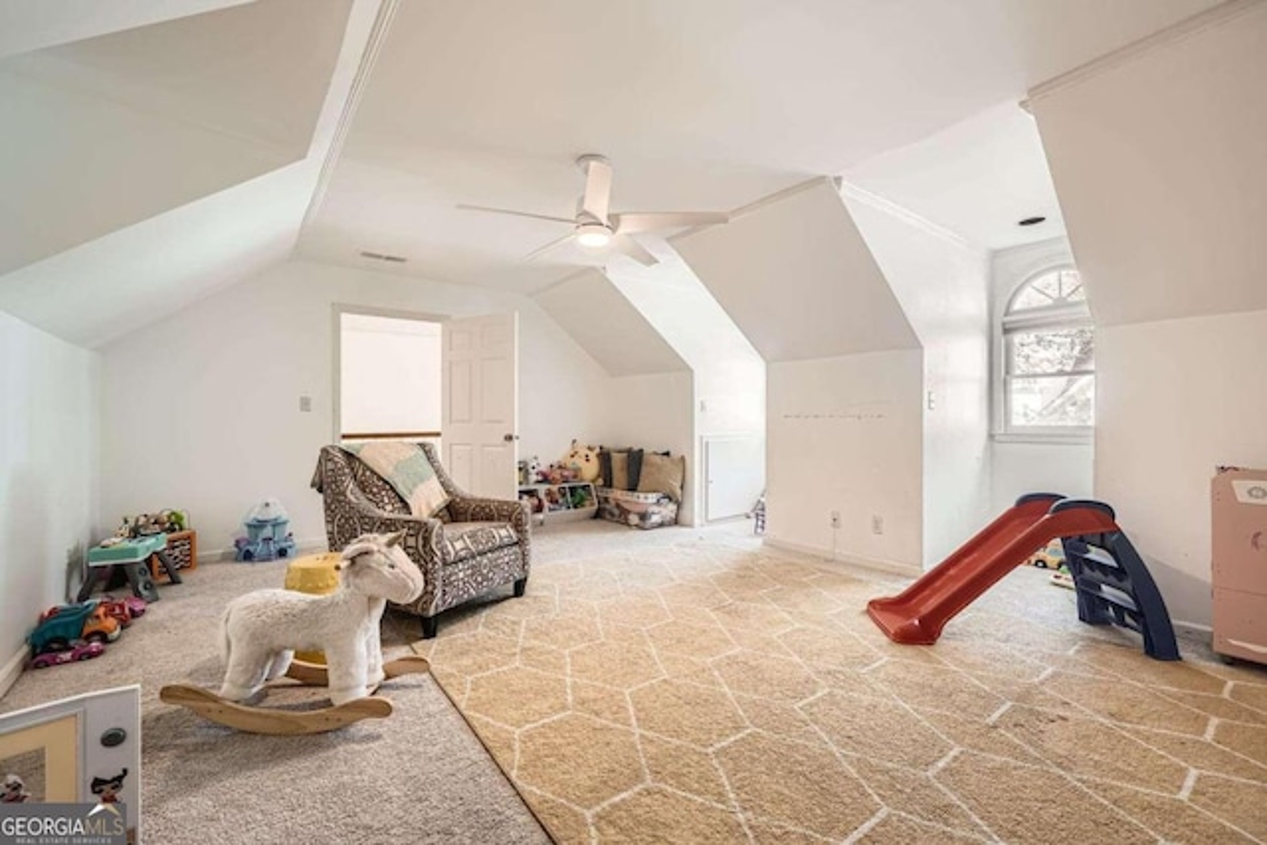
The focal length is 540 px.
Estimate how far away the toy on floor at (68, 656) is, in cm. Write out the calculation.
Opposite edges: (30, 665), (106, 645)
Real size ~ 34.5 cm
Size in the image = sqrt((106 - 30)**2 + (665 - 645)**2) = 79 px
Distance = focal length * real size / size in the image = 540 * 34.5 / 79 = 235.8 cm
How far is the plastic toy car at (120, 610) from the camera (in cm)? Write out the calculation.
Opposite edges: (100, 605), (146, 605)
Real size ~ 23.9 cm
Size in the image = 146 - 100 = 46 px
Distance = focal length * real size / size in the image = 540 * 23.9 / 46 = 280.6 cm
